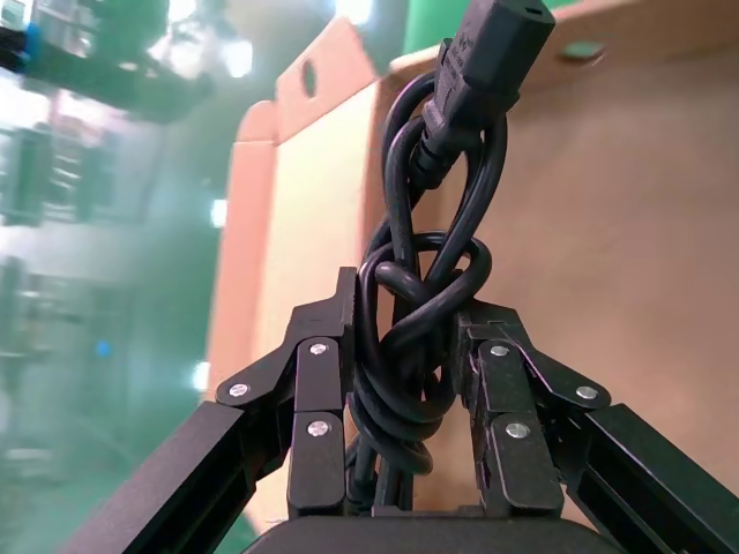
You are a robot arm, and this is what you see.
<question>Is the distance from the camera to the point at [224, 270] greater than the distance to the point at [442, 349]? Yes or no?</question>
<answer>yes</answer>
<question>Is the distance from the camera to the point at [275, 202] greater than the distance to the point at [331, 209]? Yes or no?</question>
<answer>yes</answer>
<question>Is the distance from the camera to the point at [328, 284] greater than the distance to the point at [277, 157]? Yes or no?</question>
<answer>no</answer>
